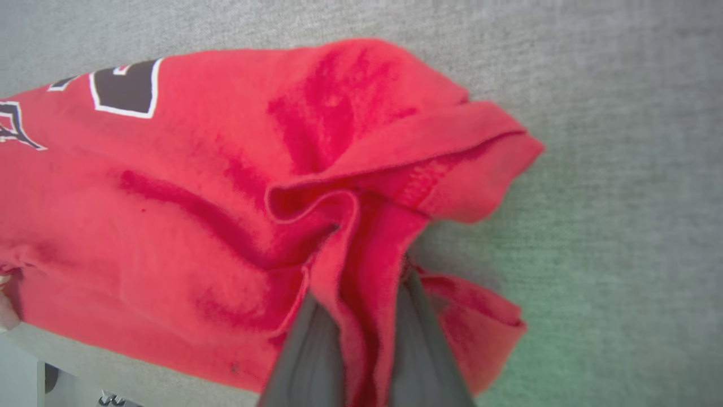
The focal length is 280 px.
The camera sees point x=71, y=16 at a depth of 14.4 centimeters.
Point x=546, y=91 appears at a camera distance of 7.7 centimeters.
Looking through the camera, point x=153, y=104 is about 11.0 centimeters away.
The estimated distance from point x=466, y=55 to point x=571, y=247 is 6.4 centimeters.
